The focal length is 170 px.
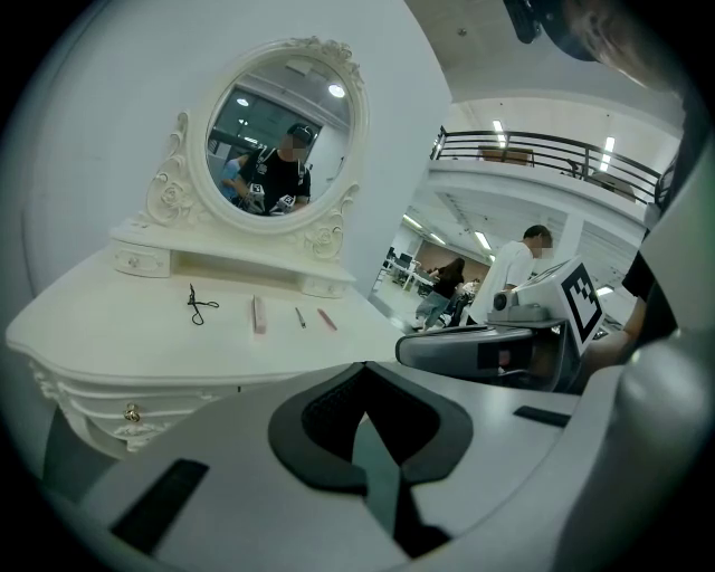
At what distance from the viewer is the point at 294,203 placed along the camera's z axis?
531mm

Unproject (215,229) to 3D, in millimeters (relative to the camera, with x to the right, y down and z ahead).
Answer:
(-430, -162, 402)

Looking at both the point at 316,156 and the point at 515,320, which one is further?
the point at 316,156

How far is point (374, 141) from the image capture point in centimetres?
53.4

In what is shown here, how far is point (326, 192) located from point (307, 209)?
0.310 feet

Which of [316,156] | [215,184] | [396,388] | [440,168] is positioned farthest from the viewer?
[440,168]

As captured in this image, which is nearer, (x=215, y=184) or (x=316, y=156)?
(x=215, y=184)

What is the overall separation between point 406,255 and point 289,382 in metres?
4.197

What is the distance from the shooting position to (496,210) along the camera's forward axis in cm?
245.9

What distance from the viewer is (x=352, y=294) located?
0.736 meters

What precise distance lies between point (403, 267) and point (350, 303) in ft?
12.001

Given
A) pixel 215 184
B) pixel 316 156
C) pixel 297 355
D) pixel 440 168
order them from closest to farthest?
1. pixel 297 355
2. pixel 215 184
3. pixel 316 156
4. pixel 440 168

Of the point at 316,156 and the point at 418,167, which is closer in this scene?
the point at 316,156

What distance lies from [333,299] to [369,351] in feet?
0.845

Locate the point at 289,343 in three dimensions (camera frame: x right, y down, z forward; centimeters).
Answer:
(-14.3, 12.3, 32.2)

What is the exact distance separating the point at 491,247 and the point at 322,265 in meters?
4.747

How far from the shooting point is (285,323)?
1.226ft

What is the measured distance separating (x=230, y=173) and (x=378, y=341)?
661 millimetres

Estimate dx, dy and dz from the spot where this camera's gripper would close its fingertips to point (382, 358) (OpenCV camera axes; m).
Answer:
(0.049, 0.131, 0.286)

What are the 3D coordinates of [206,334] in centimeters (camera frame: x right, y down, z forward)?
(-27.6, 9.2, 23.6)

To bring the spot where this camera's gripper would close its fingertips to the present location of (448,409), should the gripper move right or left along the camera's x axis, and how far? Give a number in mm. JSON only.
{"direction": "right", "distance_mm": 28}

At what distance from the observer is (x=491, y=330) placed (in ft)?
0.361

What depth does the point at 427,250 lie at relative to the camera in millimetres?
4352

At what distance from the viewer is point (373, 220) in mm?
723

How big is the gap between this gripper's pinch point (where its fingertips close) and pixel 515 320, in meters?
0.141

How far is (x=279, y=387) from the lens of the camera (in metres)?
0.073

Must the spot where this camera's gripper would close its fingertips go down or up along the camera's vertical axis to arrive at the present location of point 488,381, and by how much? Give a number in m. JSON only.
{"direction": "down", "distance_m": 0.020}
